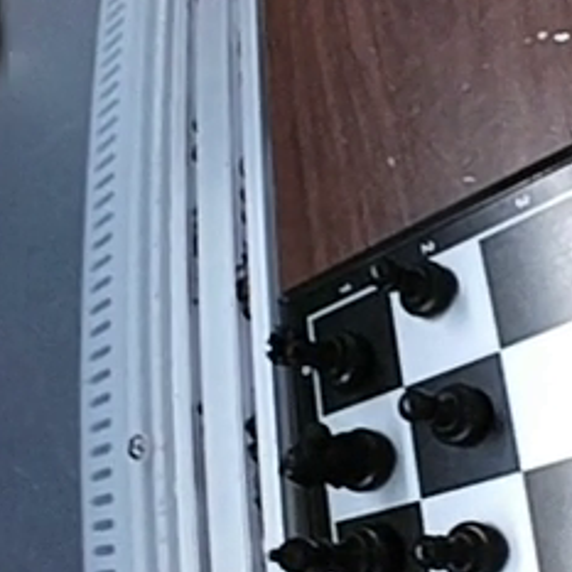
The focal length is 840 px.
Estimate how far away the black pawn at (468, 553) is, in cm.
20.8
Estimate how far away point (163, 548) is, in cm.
30.7
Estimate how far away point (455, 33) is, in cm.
26.2
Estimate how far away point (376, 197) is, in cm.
27.2
